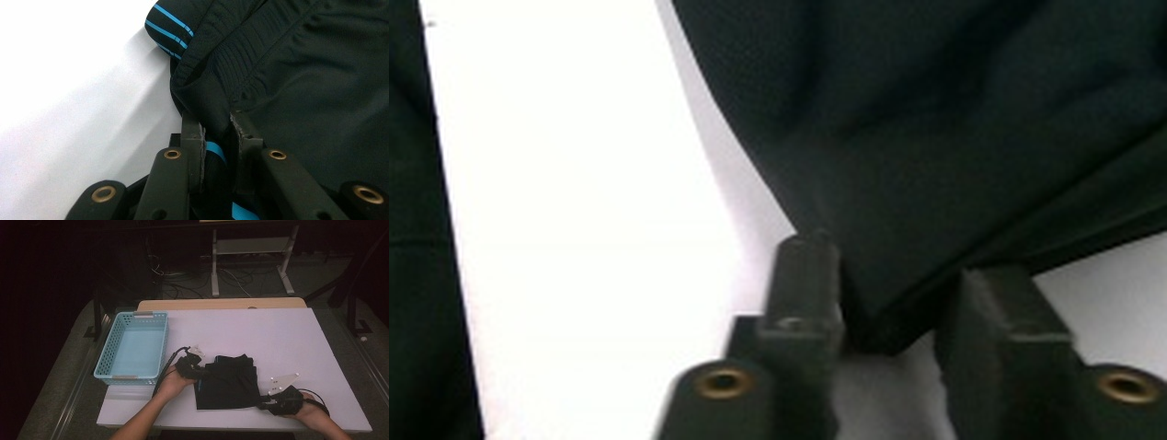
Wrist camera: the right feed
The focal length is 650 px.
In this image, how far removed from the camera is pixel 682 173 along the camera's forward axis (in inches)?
5.06

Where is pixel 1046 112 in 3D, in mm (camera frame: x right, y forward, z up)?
(37, 87, 15)

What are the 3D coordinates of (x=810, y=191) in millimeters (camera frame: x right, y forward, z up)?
(5, 100, 4)

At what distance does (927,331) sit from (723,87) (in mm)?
52

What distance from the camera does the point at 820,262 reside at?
8.4 cm

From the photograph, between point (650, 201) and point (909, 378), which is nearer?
point (909, 378)

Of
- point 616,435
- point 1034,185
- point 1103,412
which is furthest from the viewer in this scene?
point 616,435

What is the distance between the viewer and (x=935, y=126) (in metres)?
0.10

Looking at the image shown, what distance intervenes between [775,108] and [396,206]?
0.15 m

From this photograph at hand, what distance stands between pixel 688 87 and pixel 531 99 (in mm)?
34

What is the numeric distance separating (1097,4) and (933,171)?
32 millimetres

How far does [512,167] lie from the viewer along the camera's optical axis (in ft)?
0.45

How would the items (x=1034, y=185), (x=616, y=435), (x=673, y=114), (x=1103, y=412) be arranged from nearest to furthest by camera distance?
(x=1103, y=412) → (x=1034, y=185) → (x=616, y=435) → (x=673, y=114)

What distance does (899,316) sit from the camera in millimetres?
87

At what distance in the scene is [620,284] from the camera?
123 millimetres

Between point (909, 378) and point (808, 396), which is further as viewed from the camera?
point (909, 378)

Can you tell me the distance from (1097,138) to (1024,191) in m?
0.01

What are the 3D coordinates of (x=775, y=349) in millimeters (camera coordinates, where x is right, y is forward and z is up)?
(0, 69, -14)

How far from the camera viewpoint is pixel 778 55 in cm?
10.6

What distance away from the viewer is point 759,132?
4.25 inches

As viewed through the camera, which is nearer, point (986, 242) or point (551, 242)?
point (986, 242)

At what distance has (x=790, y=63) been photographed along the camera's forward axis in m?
0.10
